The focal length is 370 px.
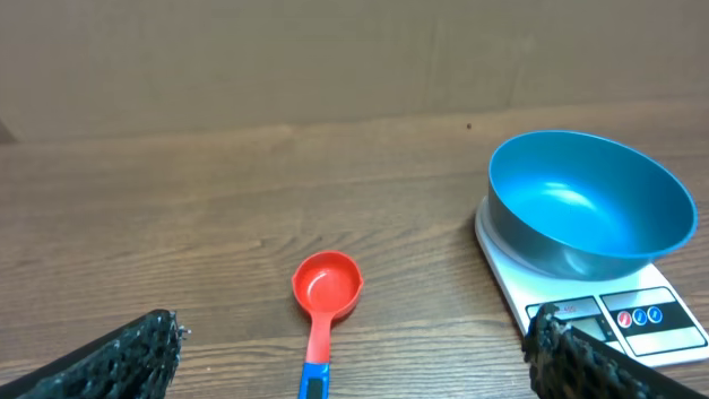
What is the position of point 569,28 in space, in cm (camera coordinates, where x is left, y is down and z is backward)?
(-32.1, -25.5, -54.2)

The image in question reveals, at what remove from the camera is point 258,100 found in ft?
1.896

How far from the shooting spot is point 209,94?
56.4 centimetres

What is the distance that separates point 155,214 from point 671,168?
2.258ft

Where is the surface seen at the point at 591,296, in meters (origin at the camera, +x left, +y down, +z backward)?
(-0.219, 0.090, -0.334)

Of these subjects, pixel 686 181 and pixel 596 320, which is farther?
pixel 686 181

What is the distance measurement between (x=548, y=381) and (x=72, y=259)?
1.611 ft

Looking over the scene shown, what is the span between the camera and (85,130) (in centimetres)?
58.6

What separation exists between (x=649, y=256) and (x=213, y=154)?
1.738ft

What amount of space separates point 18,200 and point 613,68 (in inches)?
35.64

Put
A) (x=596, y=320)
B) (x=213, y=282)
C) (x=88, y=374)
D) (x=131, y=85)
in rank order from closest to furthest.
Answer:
(x=88, y=374)
(x=596, y=320)
(x=213, y=282)
(x=131, y=85)

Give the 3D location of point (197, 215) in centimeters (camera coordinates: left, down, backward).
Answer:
(19.6, 2.0, -45.9)

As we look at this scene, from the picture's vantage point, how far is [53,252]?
42.2cm

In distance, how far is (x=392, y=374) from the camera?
0.311m

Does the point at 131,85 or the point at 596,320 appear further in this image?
the point at 131,85

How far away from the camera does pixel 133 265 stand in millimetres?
406

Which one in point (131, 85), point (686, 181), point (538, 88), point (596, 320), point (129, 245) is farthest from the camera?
point (538, 88)

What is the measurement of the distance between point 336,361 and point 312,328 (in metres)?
0.036

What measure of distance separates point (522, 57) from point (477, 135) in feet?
0.460

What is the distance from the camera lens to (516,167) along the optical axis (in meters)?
0.392

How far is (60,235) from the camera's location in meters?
0.443

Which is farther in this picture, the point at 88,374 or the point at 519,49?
the point at 519,49

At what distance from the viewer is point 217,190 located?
493mm
